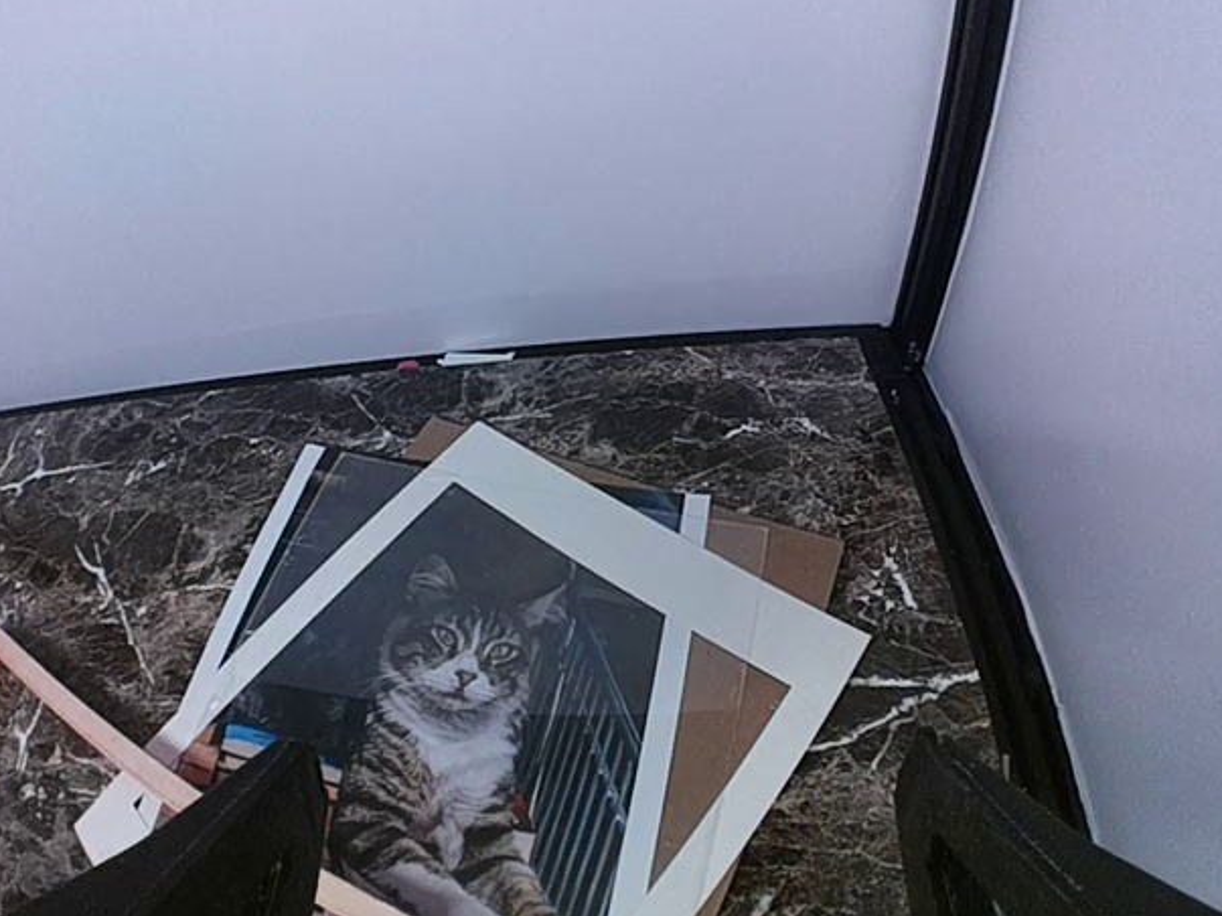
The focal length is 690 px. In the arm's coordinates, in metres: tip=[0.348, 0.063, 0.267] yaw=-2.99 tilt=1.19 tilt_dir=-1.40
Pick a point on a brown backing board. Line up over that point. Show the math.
Brown backing board: at (777, 550)
Spot straight below the gripper: (634, 904)
Offset right in the image ~ 0.089 m
Offset up in the image ~ 0.201 m
Image right, in the arm's axes = (cos(yaw), sin(yaw)) = (cos(-2.99), sin(-2.99)) = (-0.989, -0.151)
Image up, in the arm's axes = (-sin(yaw), cos(yaw)) = (0.151, -0.989)
Move = offset right * image right + offset up * image up = 0.089 * (-0.989, -0.151) + 0.201 * (0.151, -0.989) = (-0.058, -0.212) m
Target = tip + move = (0.348, 0.063) + (-0.058, -0.212) = (0.290, -0.149) m
Distance to move = sqrt((-0.058)**2 + (-0.212)**2) = 0.220 m
Lined up before the move (within 0.02 m)? 0.220 >= 0.02, so no
